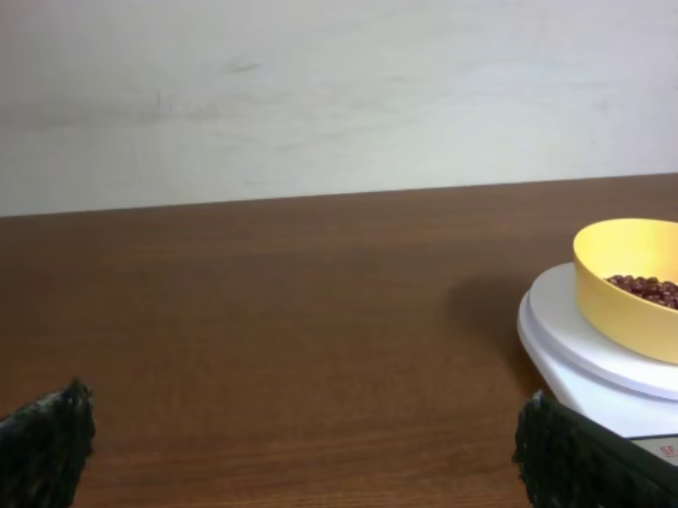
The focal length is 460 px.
The distance from the camera to point (218, 34) is 51.5 cm.
The z-distance from the camera to point (557, 230) is 52.2 cm.
Depth comparison of point (407, 155) and point (36, 488): the farther is point (407, 155).
The distance from the camera to point (317, 380) comes out to 33.4 cm.
Depth comparison of point (519, 268) and point (557, 55): the farther is point (557, 55).
Point (317, 380) and point (36, 488) are 26.6 cm apart.
The vector from point (557, 55) to point (557, 230) has a length of 22.0 cm.
